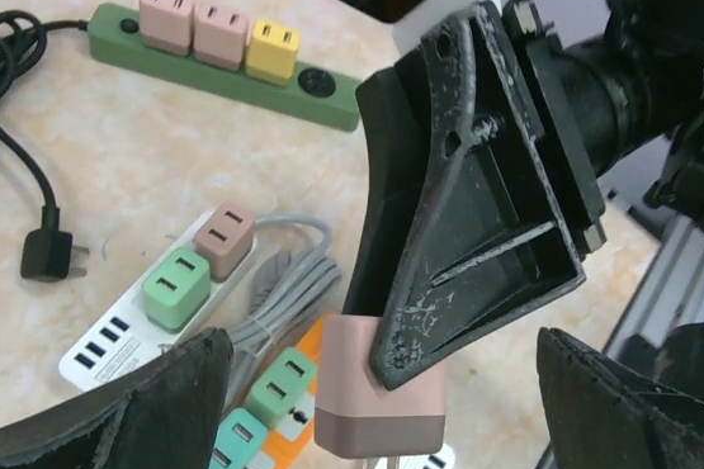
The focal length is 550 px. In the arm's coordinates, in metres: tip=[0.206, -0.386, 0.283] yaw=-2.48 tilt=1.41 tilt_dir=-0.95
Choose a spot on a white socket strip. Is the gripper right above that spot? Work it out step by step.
White socket strip: at (124, 340)
Spot straight below the gripper: (358, 375)
Gap right in the picture ~ -0.109 m
Gap up in the picture ~ 0.083 m
Picture right, in the arm's axes = (cos(yaw), sin(yaw)) = (cos(-2.48), sin(-2.48)) = (-0.789, -0.614)
Picture up, in the arm's axes = (-sin(yaw), cos(yaw)) = (0.614, -0.789)
Move = gap right * picture right + gap up * picture up = -0.109 * (-0.789, -0.614) + 0.083 * (0.614, -0.789) = (0.137, 0.001) m
Goal = tip + move = (0.206, -0.386) + (0.137, 0.001) = (0.343, -0.385) m
Length of the move = sqrt(0.137**2 + 0.001**2) = 0.137 m
Lined up (within 0.02 m)? 0.137 >= 0.02, so no
